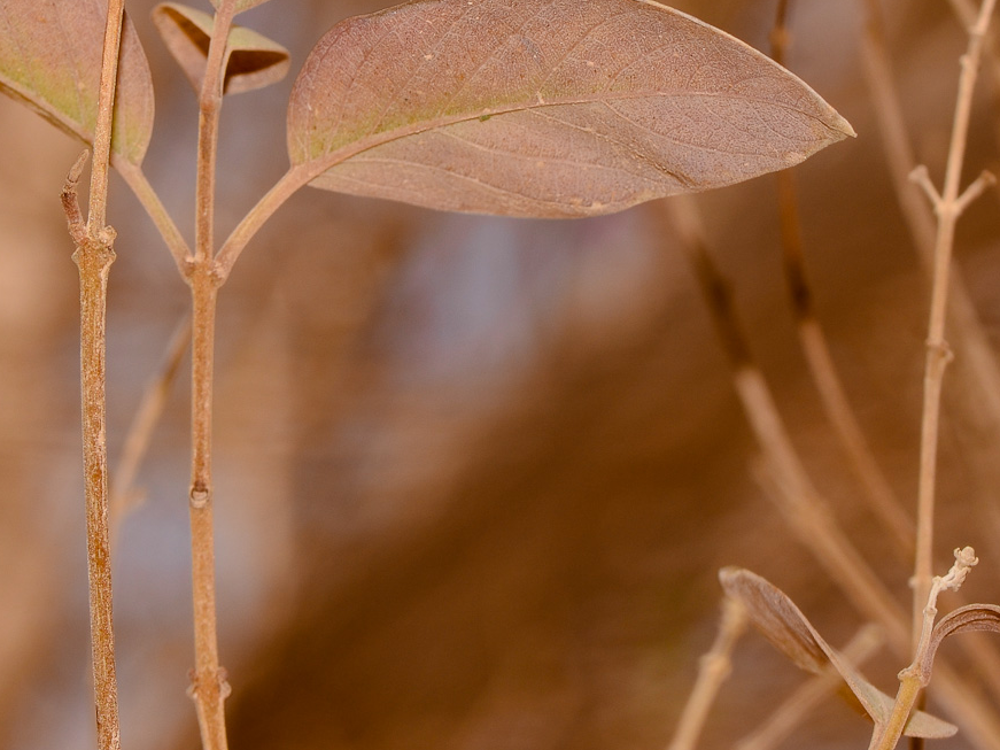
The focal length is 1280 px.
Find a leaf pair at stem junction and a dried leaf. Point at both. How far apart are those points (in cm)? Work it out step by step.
Leaf pair at stem junction: pixel (359, 83), depth: about 10.1 cm
Dried leaf: pixel (543, 106), depth: about 9.9 cm
Difference across the image: about 1.4 cm
Depth difference = 10.1 - 9.9 = 0.2 cm
Total distance = sqrt(difference across the image^2 + depth difference^2) = sqrt(1.4^2 + 0.2^2) = 1.4 cm
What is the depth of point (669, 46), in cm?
9.3
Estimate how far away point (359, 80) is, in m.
0.101
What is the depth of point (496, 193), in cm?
10.4
